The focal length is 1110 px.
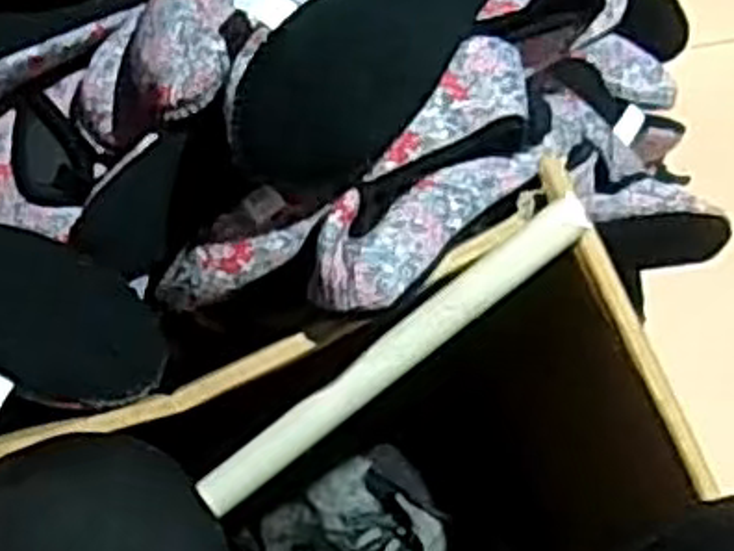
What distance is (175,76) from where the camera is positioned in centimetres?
64.0

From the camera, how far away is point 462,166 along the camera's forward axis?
665 millimetres

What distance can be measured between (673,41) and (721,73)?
0.160m

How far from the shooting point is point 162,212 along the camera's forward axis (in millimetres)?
664

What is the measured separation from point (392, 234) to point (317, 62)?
106mm

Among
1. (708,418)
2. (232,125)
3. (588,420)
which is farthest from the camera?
(708,418)

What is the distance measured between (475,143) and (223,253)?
162mm

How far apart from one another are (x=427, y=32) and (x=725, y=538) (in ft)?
1.082

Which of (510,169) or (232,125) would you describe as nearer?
(232,125)

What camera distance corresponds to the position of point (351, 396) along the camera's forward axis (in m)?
0.660

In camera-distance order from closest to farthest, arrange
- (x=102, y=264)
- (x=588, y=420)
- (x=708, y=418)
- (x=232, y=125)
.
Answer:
1. (x=232, y=125)
2. (x=102, y=264)
3. (x=588, y=420)
4. (x=708, y=418)

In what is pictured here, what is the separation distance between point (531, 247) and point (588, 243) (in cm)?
3.2

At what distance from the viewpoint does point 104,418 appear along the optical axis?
1.973 ft

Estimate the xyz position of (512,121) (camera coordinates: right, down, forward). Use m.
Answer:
(0.084, -0.091, 0.663)

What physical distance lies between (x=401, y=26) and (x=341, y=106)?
5.9 cm

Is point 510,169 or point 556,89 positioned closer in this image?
point 510,169

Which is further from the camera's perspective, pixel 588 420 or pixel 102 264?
pixel 588 420

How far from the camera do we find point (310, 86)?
62.8 cm

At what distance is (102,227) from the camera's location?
25.95 inches

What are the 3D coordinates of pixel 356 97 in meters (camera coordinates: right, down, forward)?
(-0.006, -0.103, 0.644)

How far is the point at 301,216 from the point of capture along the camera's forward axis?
0.652 m

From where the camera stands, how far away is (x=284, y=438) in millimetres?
658

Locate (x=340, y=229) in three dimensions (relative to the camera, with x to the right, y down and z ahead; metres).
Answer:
(-0.016, -0.026, 0.617)
